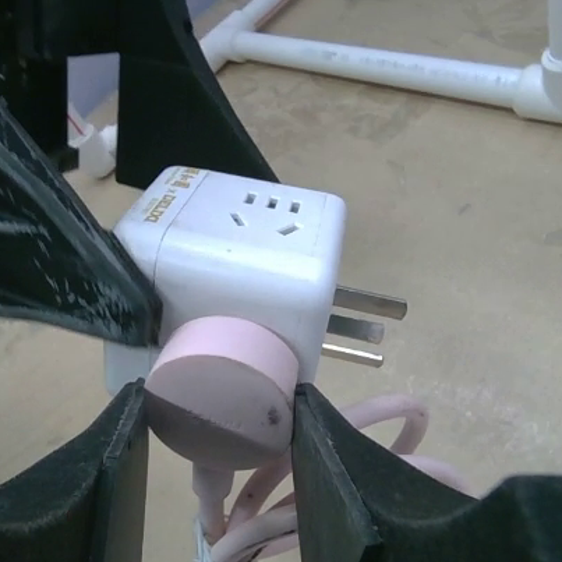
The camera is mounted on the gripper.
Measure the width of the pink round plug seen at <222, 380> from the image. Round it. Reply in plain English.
To fit around the pink round plug seen at <222, 380>, the fingers should spread 3 centimetres.
